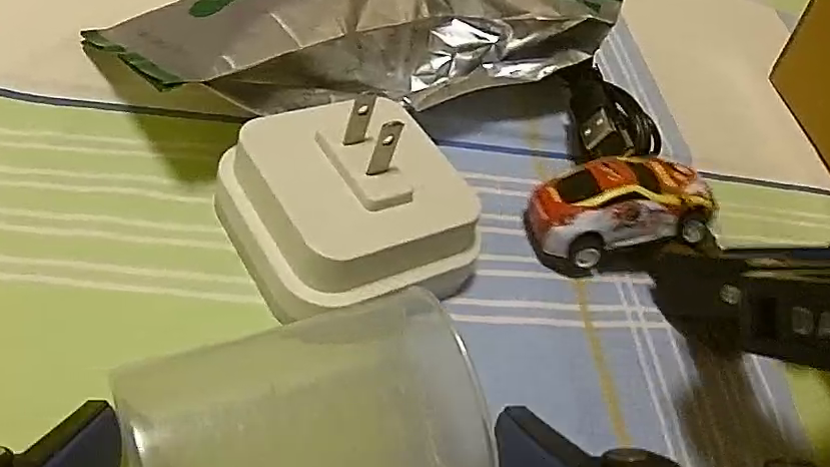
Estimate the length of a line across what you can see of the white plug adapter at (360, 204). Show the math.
Real size ~ 7.0 cm
Edges: (222, 226), (470, 187)
Size in pixels = sqrt((470 - 222)**2 + (226 - 187)**2) = 251 px
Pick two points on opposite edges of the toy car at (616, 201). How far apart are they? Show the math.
Real size ~ 3.0 cm
Edges: (604, 156), (629, 249)
Size in pixels = sqrt((629 - 604)**2 + (249 - 156)**2) = 96 px
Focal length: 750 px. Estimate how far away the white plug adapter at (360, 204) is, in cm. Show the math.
Depth = focal length * real size / size in pixels = 750 * 7.0 / 251 = 20.9 cm
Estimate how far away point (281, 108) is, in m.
0.218
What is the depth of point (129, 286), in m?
0.198
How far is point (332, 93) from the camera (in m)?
0.232
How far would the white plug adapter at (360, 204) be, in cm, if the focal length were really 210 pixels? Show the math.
Depth = focal length * real size / size in pixels = 210 * 7.0 / 251 = 5.9 cm
